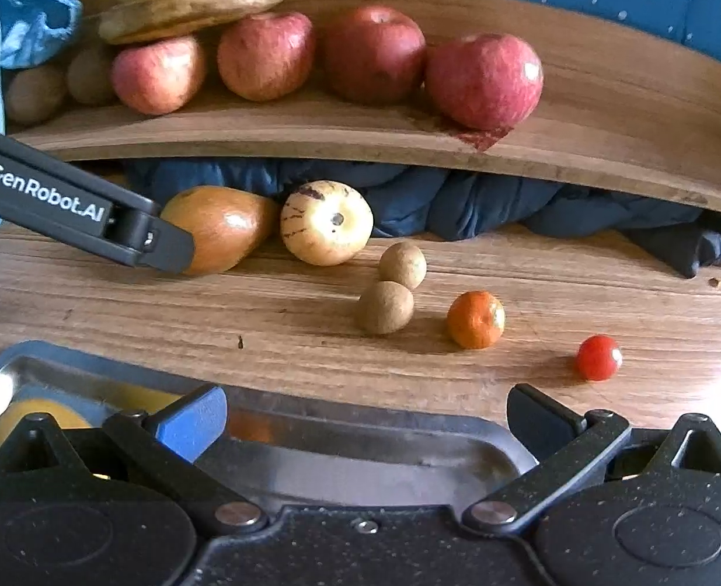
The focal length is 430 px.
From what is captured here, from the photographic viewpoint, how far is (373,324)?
216 millimetres

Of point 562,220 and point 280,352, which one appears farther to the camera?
point 562,220

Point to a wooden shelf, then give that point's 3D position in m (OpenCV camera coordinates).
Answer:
[566,155], at (0.120, -0.079, 0.224)

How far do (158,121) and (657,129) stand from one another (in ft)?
1.16

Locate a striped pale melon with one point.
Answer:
(327, 223)

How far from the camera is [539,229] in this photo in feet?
0.89

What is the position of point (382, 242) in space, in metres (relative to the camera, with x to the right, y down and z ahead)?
(0.014, -0.031, 0.268)

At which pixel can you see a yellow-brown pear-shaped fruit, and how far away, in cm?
(219, 228), 22.1 cm

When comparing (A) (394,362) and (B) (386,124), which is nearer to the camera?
(A) (394,362)

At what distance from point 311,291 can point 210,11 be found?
0.17 m

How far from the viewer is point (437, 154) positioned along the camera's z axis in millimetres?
225

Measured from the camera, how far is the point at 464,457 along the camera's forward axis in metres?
0.17

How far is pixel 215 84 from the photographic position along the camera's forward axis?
0.27 metres

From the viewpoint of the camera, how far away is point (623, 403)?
193mm

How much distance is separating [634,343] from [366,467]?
0.549 feet

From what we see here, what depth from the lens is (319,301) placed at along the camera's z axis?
0.24m

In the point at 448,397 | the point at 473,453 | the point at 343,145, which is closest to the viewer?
the point at 473,453

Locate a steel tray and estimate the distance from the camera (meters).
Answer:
(391, 441), 0.177 meters

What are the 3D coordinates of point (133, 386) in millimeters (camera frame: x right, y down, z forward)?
(-109, 46, 186)

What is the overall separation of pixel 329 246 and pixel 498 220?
0.11 m

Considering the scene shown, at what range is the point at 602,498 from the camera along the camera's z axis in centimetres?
5.5

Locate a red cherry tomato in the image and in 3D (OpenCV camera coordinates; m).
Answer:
[598,358], at (0.119, 0.033, 0.193)
